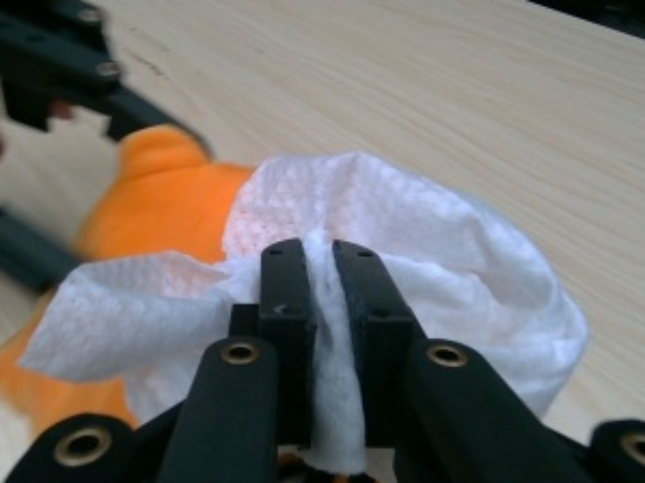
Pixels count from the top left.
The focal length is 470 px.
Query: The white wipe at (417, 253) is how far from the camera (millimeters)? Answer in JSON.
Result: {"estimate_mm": 124}
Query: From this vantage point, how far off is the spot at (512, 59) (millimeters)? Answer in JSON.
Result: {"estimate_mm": 397}
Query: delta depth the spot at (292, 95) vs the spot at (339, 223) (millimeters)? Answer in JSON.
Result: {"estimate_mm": 217}
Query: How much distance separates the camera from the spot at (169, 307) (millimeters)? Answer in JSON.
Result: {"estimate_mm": 100}
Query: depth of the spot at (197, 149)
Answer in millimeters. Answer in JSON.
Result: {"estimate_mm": 147}
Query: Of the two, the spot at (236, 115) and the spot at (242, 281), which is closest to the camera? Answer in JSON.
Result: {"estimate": "spot at (242, 281)"}
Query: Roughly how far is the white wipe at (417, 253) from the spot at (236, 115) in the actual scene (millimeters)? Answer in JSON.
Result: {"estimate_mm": 236}
